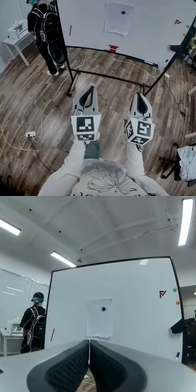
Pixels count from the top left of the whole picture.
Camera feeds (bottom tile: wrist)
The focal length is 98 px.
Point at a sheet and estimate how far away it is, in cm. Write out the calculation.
Pixel: (100, 317)
Opposite edges: (86, 319), (113, 319)
Size in pixels = 113 - 86 = 27 px
Real size: about 22.1 cm
Depth = focal length * real size / size in pixels = 98 * 22.1 / 27 = 80.2 cm
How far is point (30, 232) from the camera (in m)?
2.693
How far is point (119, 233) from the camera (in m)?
2.955
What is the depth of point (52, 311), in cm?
97.2
